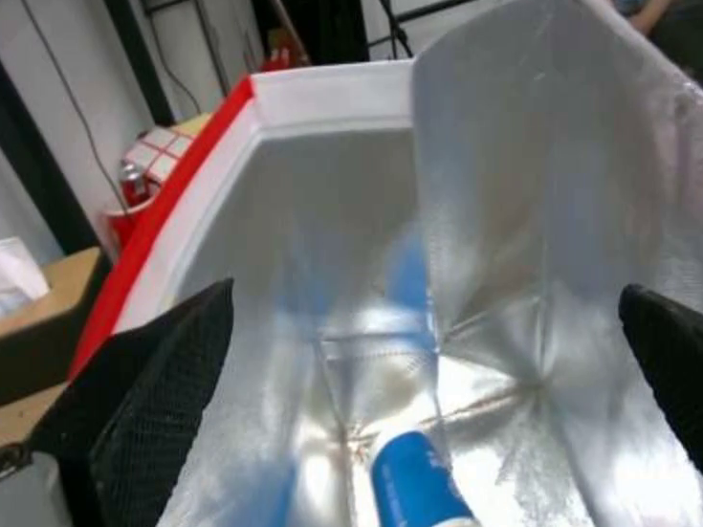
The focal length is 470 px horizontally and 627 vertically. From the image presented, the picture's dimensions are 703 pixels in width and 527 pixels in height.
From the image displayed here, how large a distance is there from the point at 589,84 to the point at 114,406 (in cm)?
27.3

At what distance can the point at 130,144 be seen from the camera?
112.2 centimetres

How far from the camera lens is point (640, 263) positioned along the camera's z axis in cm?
23.8

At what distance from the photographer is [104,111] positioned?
102.7cm

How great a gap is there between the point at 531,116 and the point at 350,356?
18.5cm

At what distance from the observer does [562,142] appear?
0.961ft

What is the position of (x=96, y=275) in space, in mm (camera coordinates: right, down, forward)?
(-328, 12, 620)

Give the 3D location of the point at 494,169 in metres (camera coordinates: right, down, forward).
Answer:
(0.096, -0.047, 0.305)

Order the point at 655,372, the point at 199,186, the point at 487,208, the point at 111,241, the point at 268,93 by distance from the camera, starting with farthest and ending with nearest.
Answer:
the point at 111,241 > the point at 487,208 > the point at 268,93 > the point at 199,186 > the point at 655,372

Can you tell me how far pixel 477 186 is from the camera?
1.007ft

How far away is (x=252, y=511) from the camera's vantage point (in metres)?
0.251

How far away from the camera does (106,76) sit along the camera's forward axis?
105.6 centimetres

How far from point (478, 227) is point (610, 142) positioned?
96 millimetres

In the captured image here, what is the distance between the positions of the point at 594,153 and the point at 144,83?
1154mm

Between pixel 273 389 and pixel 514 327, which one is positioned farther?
pixel 514 327

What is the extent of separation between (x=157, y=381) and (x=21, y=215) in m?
0.869

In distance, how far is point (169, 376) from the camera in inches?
3.61

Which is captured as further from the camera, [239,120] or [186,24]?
[186,24]

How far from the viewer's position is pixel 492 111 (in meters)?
0.288

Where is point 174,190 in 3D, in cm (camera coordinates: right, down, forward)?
(-8.4, -2.6, 22.9)

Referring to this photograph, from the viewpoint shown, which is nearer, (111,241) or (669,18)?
(111,241)

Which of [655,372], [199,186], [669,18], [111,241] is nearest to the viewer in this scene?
[655,372]

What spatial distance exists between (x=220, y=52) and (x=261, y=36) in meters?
0.843
